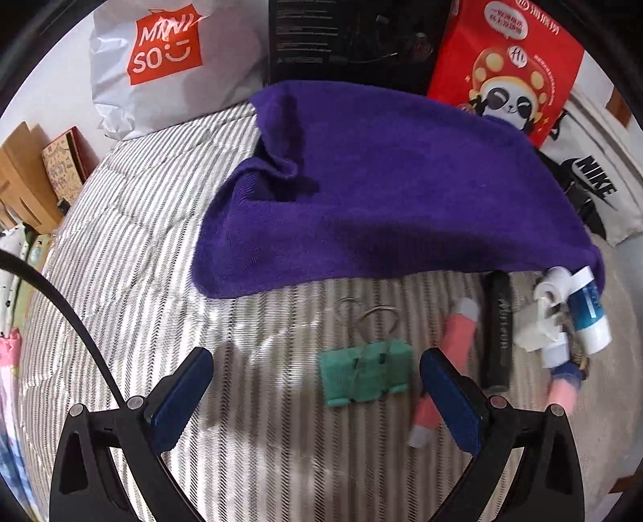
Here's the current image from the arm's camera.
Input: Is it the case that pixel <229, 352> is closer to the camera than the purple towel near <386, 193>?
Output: Yes.
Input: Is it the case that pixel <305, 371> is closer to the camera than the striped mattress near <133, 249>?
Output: Yes.
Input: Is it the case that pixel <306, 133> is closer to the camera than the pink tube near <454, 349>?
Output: No.
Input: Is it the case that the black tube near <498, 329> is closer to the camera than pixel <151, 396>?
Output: No.
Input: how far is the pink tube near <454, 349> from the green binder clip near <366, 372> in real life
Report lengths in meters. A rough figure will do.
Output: 0.05 meters.
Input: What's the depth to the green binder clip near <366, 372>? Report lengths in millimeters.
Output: 103 millimeters.
